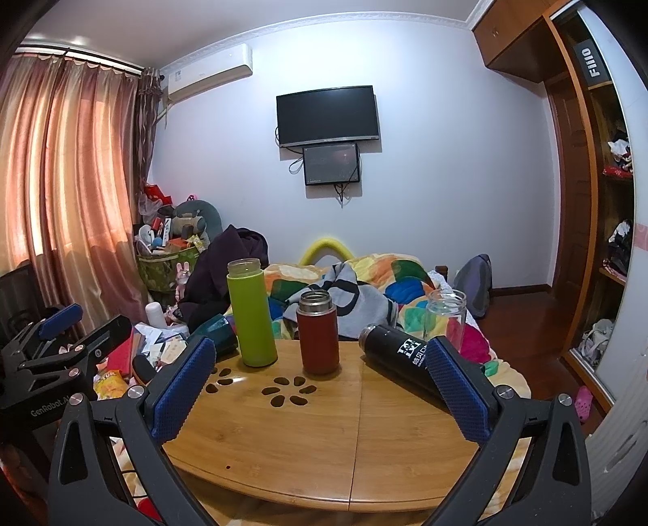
* **the green bottle at <246, 283> est. width:** 6.0 cm.
